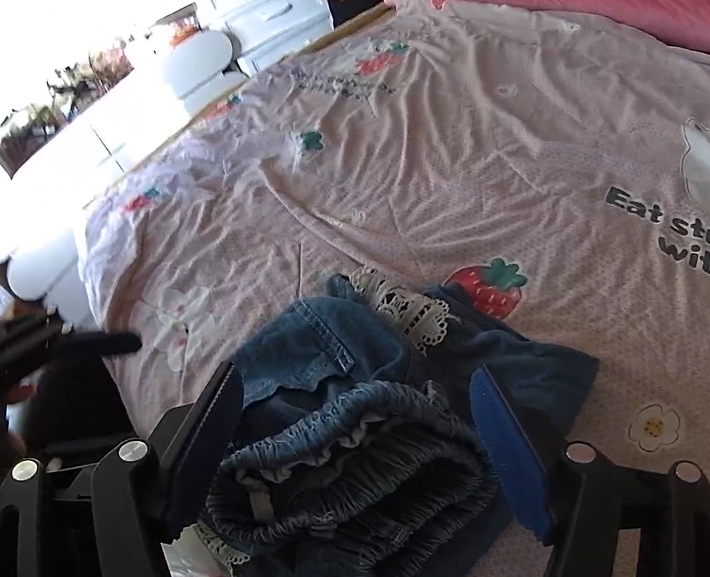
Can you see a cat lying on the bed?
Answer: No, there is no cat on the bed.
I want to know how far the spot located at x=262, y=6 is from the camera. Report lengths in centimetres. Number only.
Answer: 132.4
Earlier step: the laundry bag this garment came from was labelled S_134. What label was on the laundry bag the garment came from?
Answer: S_134
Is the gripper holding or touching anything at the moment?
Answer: Nothing clearly gripped; denim clothing between its jaws
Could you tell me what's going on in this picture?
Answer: A black gripper with blue-padded jaws is over a crumpled piece of denim clothing with lace trim, lying on a pale pink strawberry-print sheet, with white furniture in the background.
